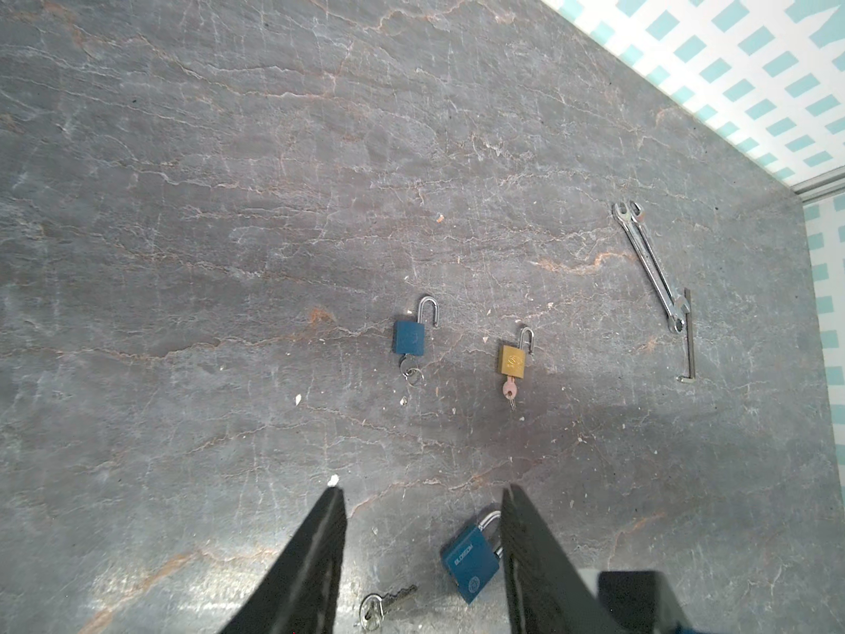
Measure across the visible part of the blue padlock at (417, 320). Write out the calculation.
Physical size ≈ 5.7 cm
Edges: (401, 354), (430, 296)
Size in pixels = √((430 - 401)² + (354 - 296)²) = 65 px
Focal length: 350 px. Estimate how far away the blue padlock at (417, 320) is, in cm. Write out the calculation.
Distance = focal length × physical size / size in pixels = 350 × 5.7 / 65 = 30.7 cm
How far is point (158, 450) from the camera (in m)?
0.215
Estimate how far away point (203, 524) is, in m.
0.217
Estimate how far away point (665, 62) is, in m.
0.538
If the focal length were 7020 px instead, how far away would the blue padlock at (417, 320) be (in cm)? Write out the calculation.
Distance = focal length × physical size / size in pixels = 7020 × 5.7 / 65 = 615.6 cm
